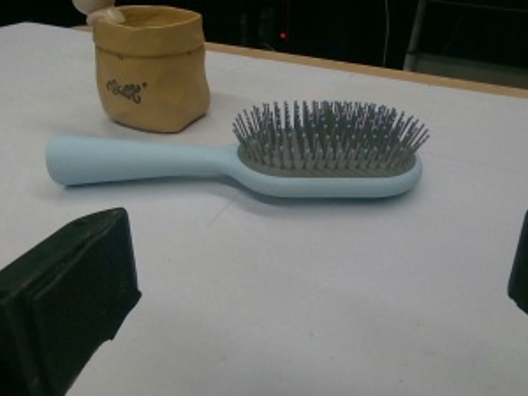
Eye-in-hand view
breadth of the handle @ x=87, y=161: 2.2 cm
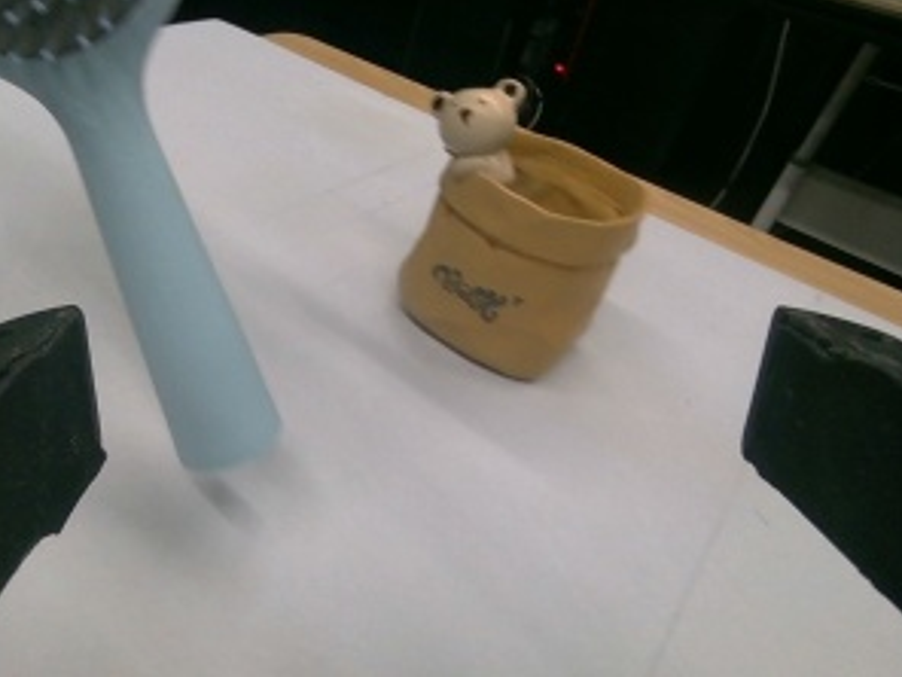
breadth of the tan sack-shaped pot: 7.2 cm
